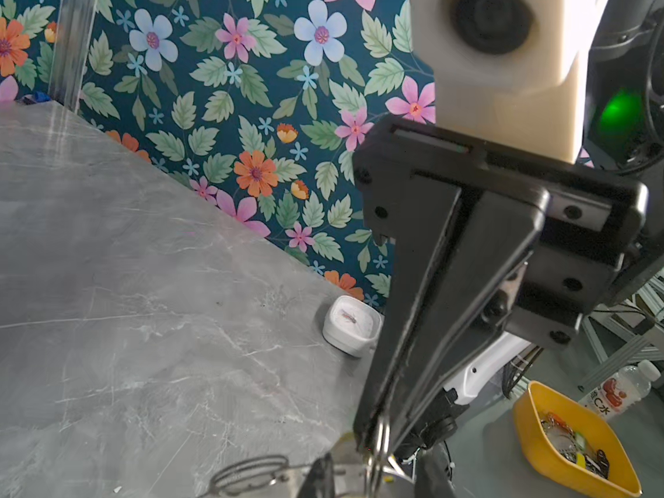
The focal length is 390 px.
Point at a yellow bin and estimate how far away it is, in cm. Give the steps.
Location: (534, 446)
Edges: (513, 413), (640, 483)
Size in the image = sqrt((640 - 513)**2 + (483 - 413)**2) = 145 px
Physical size ~ 26.4 cm
Distance from the camera = focal length * physical size / size in the image = 390 * 26.4 / 145 = 71.0 cm
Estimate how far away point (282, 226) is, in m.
0.809
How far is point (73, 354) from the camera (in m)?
0.424
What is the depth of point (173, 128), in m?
0.751
